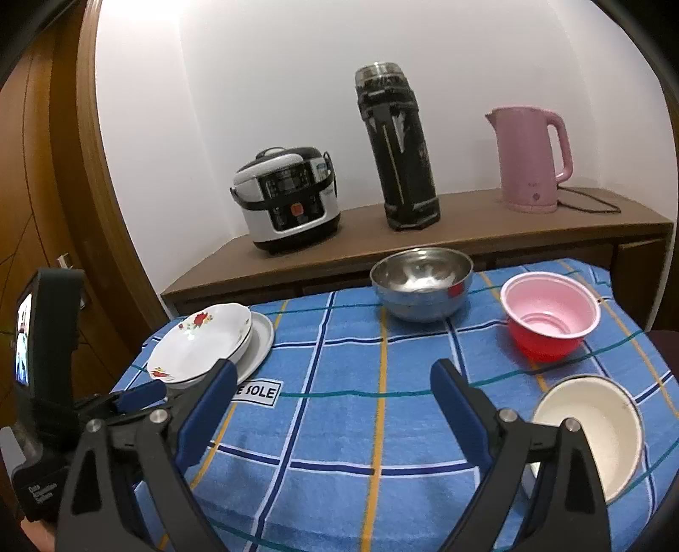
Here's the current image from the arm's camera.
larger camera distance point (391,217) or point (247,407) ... point (391,217)
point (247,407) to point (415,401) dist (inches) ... 6.7
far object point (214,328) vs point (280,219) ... point (280,219)
